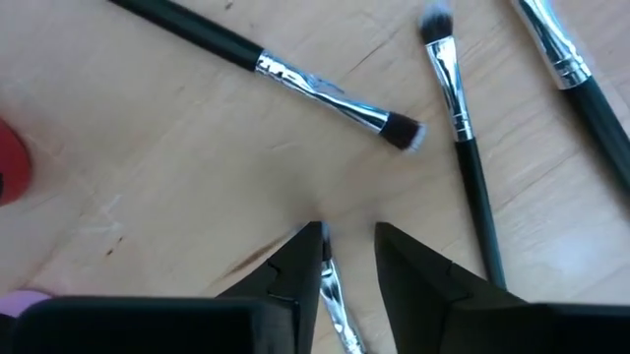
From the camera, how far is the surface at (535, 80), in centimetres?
9.6 centimetres, roughly.
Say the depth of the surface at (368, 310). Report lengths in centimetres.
Roughly 12.2 centimetres.
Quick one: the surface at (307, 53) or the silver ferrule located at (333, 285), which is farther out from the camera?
The silver ferrule located at (333, 285) is farther.
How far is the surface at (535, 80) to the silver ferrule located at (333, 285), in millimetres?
The distance is about 95 millimetres.
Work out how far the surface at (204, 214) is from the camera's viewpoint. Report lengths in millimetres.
Roughly 112 millimetres from the viewpoint.
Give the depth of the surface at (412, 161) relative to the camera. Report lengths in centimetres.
It's 10.5 centimetres away.
